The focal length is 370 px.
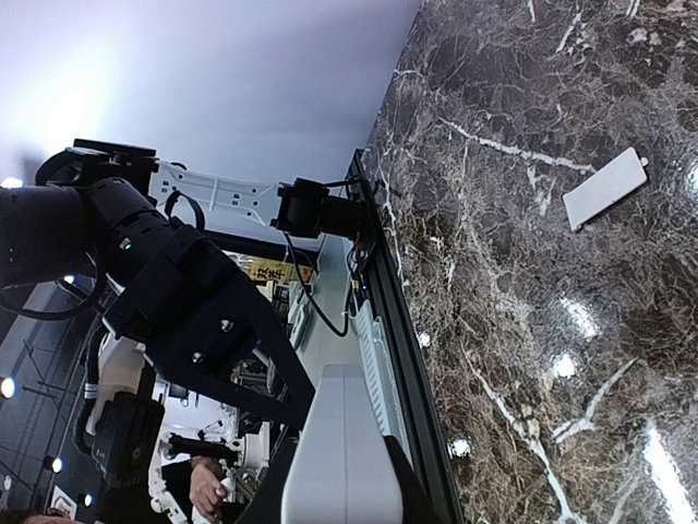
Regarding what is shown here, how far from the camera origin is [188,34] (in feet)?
1.842

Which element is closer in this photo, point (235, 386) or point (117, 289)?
point (235, 386)

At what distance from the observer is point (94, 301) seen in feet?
0.629

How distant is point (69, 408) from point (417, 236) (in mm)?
4830

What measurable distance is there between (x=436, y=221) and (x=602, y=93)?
0.725ft

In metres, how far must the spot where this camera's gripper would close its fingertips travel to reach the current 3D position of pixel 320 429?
0.014

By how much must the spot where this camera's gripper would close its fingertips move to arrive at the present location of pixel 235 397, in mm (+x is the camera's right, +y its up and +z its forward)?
(-49, -12, 70)

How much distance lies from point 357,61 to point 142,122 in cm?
44.7

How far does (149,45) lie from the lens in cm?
56.2

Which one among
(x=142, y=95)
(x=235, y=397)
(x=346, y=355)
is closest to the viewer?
(x=235, y=397)

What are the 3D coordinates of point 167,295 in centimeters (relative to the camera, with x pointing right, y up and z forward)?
(-7.7, -1.5, 15.6)

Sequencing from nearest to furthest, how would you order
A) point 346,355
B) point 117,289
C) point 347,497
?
1. point 347,497
2. point 117,289
3. point 346,355

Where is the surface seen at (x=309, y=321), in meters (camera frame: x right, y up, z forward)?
(-0.068, -0.135, 0.852)

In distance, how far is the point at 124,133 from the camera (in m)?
0.667

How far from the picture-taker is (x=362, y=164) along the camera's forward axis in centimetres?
69.5

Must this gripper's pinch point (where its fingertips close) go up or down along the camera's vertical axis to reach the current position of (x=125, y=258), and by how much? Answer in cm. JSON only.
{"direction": "up", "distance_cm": 5.4}

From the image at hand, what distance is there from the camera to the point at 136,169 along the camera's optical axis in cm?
44.1

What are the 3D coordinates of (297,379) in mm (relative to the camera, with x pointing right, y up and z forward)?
(-19, -54, 166)

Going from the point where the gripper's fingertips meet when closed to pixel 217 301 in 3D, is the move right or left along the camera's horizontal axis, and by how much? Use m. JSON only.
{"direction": "left", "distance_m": 0.057}

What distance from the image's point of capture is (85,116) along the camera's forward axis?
62.7 centimetres

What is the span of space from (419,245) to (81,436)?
36.5cm

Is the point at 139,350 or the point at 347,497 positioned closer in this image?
the point at 347,497

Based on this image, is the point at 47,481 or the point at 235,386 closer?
the point at 235,386

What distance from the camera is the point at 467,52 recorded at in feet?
1.192

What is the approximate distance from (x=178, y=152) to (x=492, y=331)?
69.5 cm

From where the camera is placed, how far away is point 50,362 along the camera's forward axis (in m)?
3.390

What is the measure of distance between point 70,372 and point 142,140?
175.45 inches
